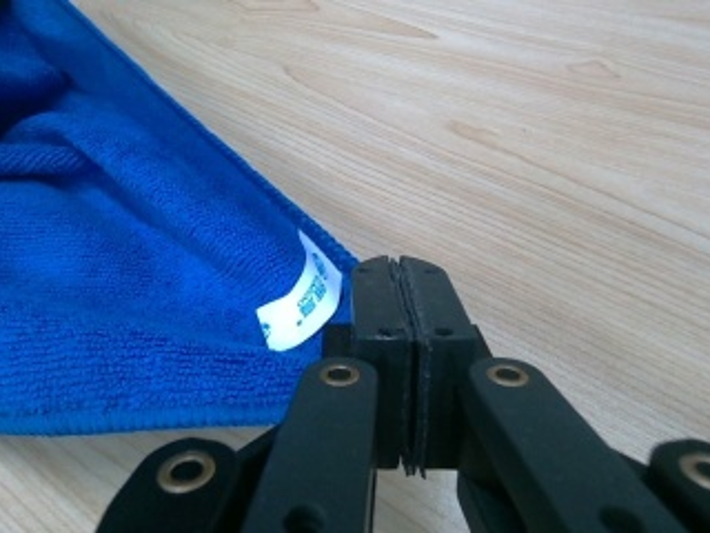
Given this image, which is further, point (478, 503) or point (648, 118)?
point (648, 118)

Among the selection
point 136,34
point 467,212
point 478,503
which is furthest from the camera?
point 136,34

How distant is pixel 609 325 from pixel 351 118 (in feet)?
0.43

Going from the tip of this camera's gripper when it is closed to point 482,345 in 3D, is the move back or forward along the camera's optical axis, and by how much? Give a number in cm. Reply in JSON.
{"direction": "back", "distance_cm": 3.0}

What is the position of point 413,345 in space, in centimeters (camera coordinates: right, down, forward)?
(1.0, 1.3, 8.1)

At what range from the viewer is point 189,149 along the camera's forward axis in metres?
0.19

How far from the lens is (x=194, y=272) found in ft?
0.56

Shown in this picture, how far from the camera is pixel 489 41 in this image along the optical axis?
0.23 metres

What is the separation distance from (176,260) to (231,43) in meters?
0.14

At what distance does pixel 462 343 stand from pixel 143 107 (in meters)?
0.19

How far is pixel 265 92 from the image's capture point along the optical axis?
229 mm

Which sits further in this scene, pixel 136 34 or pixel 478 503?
pixel 136 34

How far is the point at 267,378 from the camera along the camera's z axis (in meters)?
0.12

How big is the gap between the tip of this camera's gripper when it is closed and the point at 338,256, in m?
0.05

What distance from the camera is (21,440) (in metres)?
0.15

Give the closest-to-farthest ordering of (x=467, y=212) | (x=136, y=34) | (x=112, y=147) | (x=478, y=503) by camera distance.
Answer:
(x=478, y=503)
(x=467, y=212)
(x=112, y=147)
(x=136, y=34)

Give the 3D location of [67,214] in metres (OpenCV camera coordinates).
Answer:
(-0.110, -0.020, 0.184)

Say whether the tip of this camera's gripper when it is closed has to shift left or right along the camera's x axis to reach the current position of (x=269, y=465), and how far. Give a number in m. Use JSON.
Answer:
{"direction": "left", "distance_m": 0.018}

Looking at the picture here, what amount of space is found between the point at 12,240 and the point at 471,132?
0.18 meters

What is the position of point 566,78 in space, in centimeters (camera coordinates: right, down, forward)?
(9.1, -8.0, 20.6)

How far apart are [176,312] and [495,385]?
0.402ft

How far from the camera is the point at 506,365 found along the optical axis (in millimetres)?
74

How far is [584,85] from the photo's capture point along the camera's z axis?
0.664 feet

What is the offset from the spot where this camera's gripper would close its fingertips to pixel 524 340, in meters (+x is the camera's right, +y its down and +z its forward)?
(0.043, 0.016, 0.033)

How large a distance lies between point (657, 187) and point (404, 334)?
0.14 meters

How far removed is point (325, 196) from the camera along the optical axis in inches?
7.36

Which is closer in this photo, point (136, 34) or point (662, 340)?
point (662, 340)
